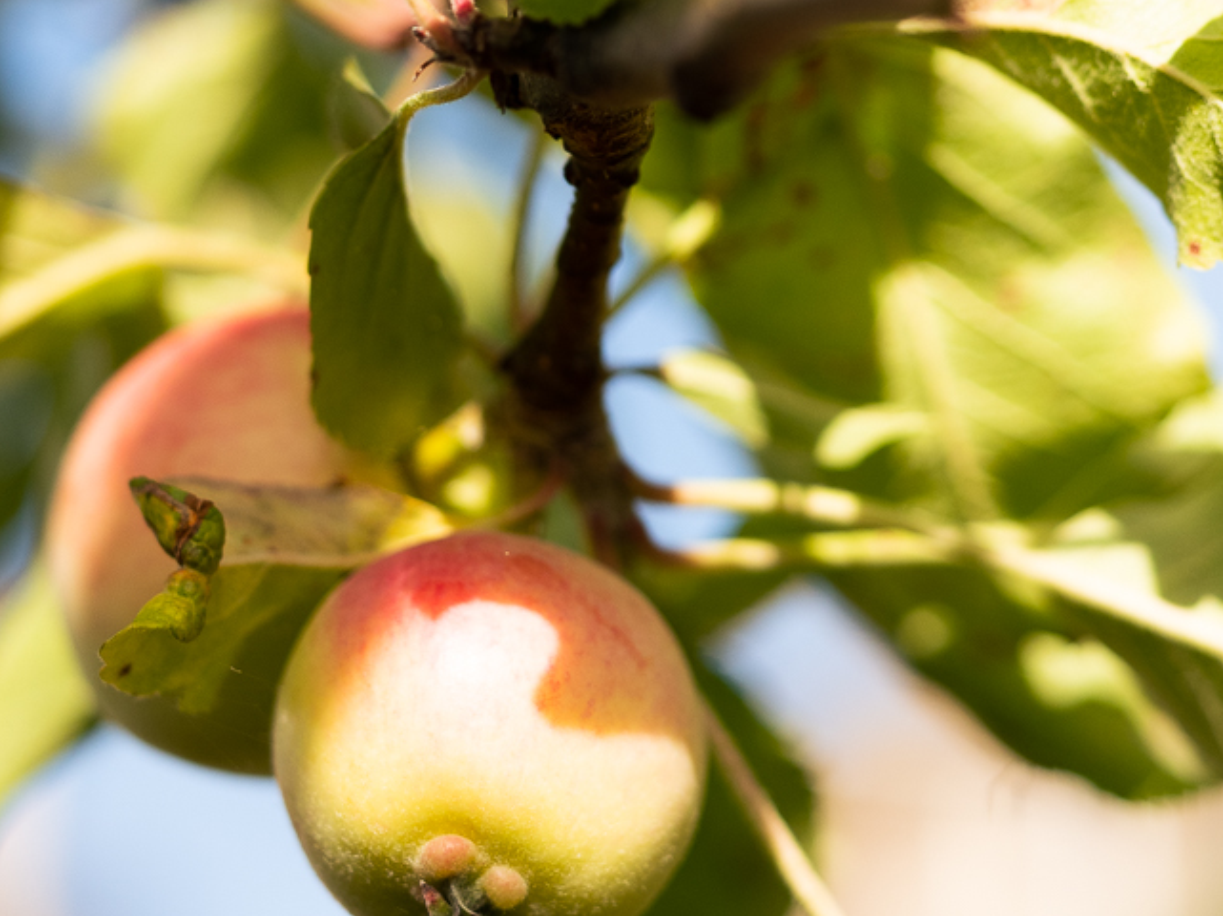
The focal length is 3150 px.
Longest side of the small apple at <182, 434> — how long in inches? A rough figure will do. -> 1 in
